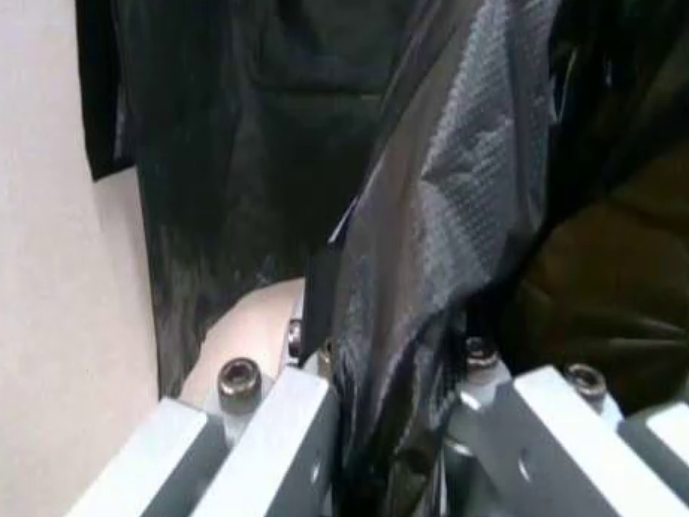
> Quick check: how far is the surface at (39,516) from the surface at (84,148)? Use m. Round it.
0.22m
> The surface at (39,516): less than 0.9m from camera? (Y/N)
Y
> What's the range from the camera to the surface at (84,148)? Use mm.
325mm
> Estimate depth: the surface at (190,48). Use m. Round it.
0.28m
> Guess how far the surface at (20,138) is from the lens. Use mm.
302mm
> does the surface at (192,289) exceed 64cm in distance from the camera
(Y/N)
N
